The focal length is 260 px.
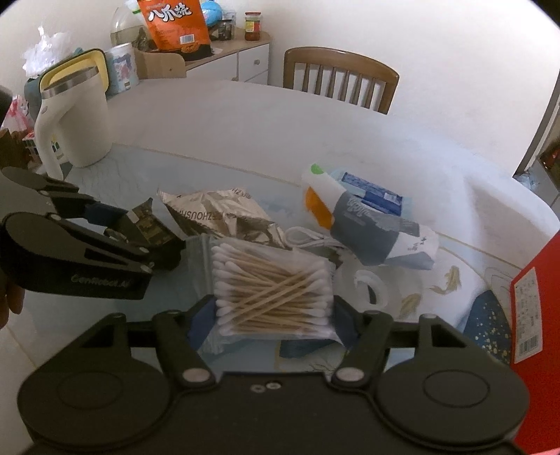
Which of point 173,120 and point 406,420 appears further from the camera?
point 173,120

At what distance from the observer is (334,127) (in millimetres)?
355

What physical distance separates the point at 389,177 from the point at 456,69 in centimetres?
80.8

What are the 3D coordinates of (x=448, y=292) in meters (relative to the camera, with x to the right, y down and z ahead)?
(0.149, 0.045, 0.186)

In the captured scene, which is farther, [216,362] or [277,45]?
[277,45]

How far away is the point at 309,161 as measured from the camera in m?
0.296

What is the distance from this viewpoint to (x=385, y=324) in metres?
0.081

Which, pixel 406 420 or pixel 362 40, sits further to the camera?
pixel 362 40

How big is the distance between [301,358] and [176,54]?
0.621 metres

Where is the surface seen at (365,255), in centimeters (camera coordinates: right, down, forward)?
(5.6, 1.0, 15.6)

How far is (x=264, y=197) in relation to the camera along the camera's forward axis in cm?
24.9

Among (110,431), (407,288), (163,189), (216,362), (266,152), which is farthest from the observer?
(266,152)

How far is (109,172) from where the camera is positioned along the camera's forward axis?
26.4 centimetres

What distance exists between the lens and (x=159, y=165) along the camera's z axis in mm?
274

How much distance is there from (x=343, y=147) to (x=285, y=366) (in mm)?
276

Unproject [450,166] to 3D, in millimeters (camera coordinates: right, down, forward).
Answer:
(255, -107, 307)

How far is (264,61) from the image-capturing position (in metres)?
0.820

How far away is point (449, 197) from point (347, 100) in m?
0.774

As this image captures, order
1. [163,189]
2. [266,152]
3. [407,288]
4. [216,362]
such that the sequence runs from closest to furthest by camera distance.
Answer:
[216,362] → [407,288] → [163,189] → [266,152]

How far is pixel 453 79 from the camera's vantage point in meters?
0.643

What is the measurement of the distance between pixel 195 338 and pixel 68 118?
0.291 meters

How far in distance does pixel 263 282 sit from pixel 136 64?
2.147 feet

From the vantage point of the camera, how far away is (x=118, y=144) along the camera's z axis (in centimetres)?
30.3
